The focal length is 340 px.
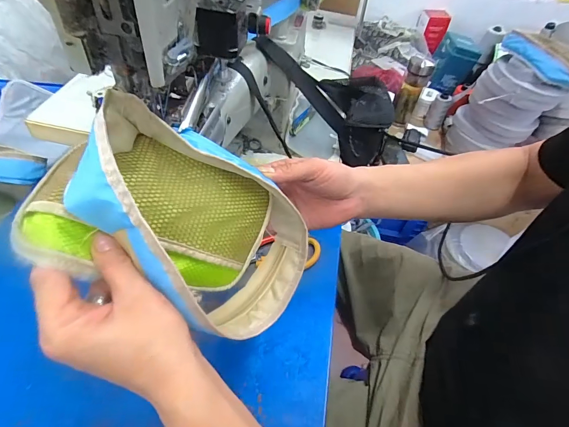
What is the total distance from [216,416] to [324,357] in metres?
0.247

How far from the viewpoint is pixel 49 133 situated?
0.581m

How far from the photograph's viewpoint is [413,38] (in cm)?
123.6

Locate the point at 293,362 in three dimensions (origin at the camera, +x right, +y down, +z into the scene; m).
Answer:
(0.012, 0.195, 0.437)

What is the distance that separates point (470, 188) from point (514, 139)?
28.19 inches

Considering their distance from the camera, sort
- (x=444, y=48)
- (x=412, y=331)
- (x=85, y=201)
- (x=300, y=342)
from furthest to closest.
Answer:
(x=444, y=48) > (x=412, y=331) > (x=300, y=342) > (x=85, y=201)

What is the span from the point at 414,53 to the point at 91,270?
1335 millimetres

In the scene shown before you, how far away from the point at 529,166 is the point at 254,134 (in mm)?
385

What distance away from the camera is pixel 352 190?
0.377m

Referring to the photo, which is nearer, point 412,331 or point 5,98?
point 412,331

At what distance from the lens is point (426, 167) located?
41.1 centimetres

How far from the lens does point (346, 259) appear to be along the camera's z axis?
66.6cm

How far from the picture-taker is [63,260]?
9.05 inches

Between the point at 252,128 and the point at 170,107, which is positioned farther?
the point at 252,128

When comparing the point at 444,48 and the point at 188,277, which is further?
the point at 444,48

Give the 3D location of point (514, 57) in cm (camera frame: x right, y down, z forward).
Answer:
(57.6, -39.0, 85.7)

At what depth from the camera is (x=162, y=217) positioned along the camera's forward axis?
0.272 metres

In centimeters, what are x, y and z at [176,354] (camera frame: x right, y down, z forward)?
(-7.4, 9.6, 22.7)

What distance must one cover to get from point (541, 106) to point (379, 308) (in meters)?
0.726

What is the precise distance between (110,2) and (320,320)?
0.426m

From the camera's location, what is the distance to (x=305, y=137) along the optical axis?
2.019 ft

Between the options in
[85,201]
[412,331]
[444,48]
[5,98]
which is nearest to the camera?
[85,201]

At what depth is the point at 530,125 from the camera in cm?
92.4
